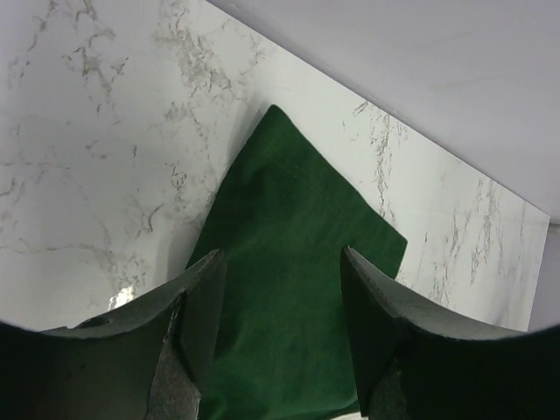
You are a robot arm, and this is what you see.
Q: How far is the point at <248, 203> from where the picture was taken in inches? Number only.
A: 7.3
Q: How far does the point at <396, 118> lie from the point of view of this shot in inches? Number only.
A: 11.2
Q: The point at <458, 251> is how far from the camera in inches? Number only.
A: 15.6
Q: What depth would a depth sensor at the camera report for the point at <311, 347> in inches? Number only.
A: 8.8
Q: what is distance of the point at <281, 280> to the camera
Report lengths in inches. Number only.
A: 7.9
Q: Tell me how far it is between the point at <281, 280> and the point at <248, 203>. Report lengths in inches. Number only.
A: 2.0
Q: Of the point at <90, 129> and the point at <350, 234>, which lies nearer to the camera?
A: point at <90, 129>
